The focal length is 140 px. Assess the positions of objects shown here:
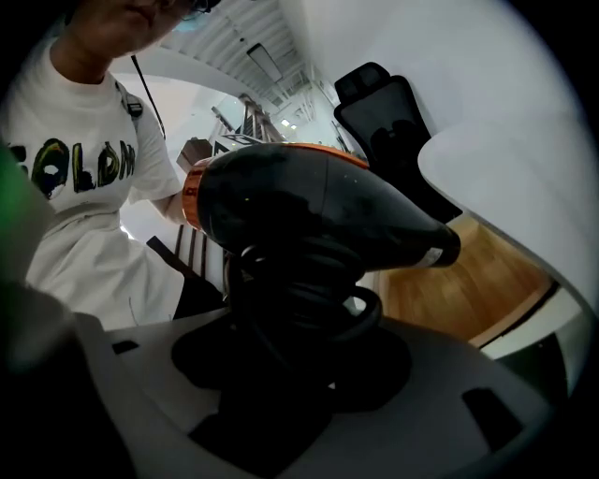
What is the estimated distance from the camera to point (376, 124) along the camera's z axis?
68.8 centimetres

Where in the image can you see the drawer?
(468, 281)

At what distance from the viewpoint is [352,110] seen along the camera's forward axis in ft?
2.303

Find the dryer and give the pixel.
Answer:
(309, 210)

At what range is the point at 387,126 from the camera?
666 millimetres
